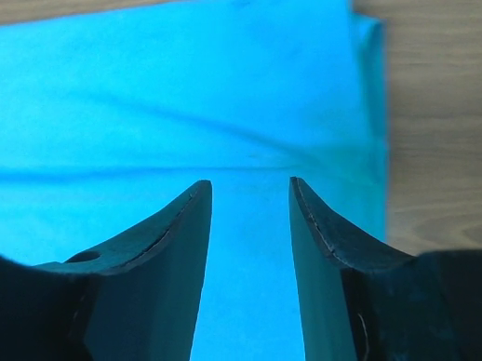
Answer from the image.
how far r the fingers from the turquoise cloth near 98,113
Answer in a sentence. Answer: Measured at the fingertips, my distance to the turquoise cloth near 98,113 is 12.9 cm.
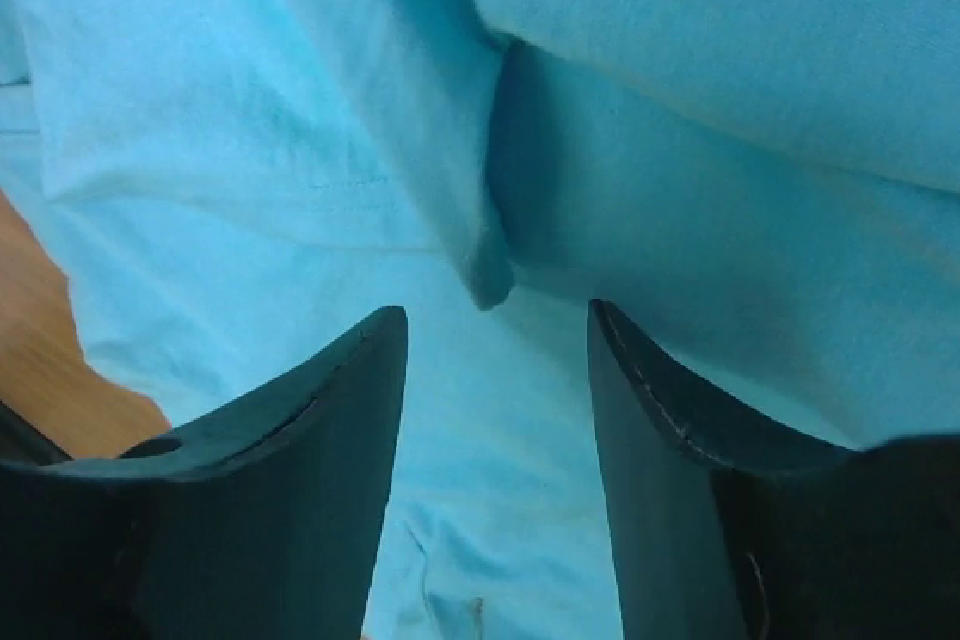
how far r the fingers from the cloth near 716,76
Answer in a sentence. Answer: Measured at the fingertips, my distance to the cloth near 716,76 is 7.0 cm.
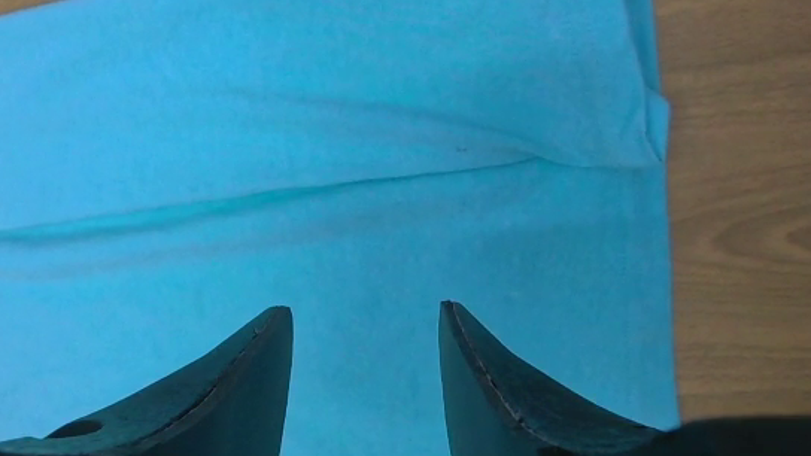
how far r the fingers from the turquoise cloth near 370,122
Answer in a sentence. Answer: Measured at the fingertips, my distance to the turquoise cloth near 370,122 is 9.7 cm.
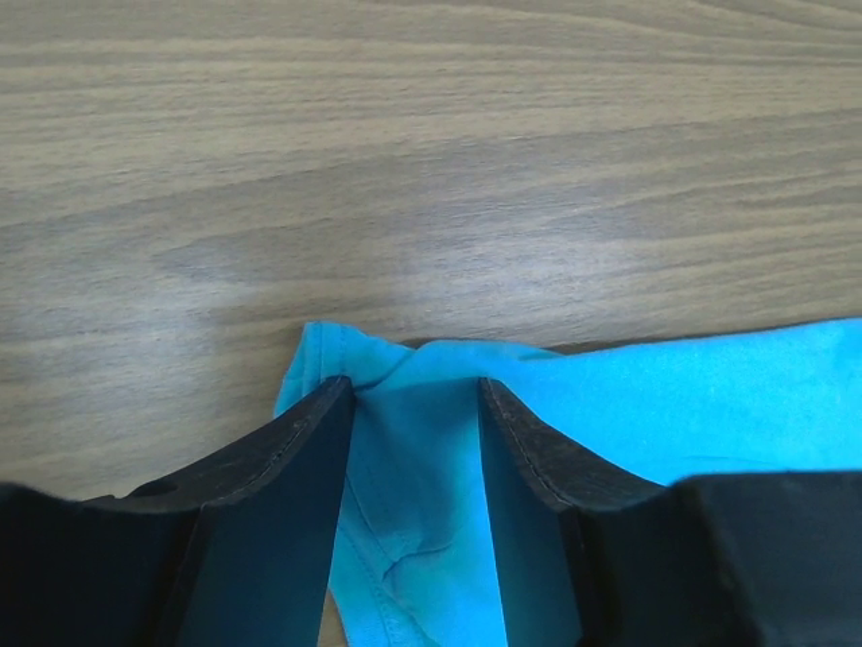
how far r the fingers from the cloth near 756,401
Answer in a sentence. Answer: Measured at the fingertips, my distance to the cloth near 756,401 is 12.4 cm.
